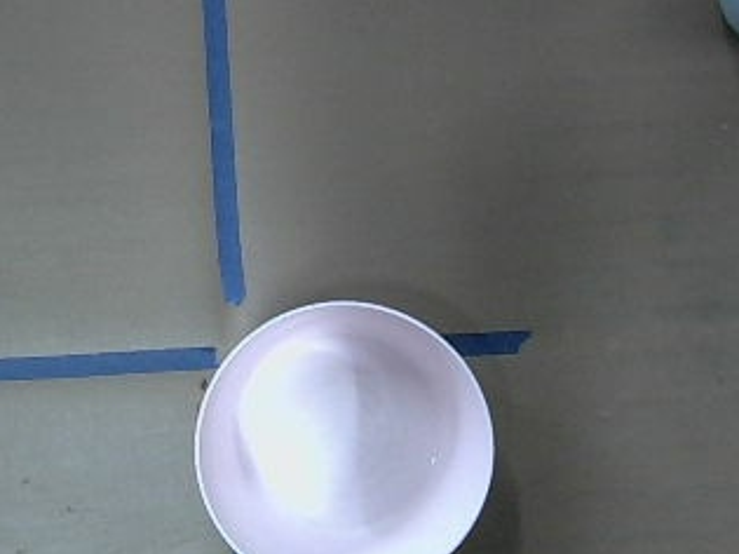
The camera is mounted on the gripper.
line length point (285, 517) to point (256, 163) (mm):
154
distance between point (221, 85) and point (397, 325) (mm):
129
point (134, 24) depth from viewpoint (mm):
464
point (285, 517) distance to camera (mm):
467
estimated depth of point (486, 275) (mm):
473
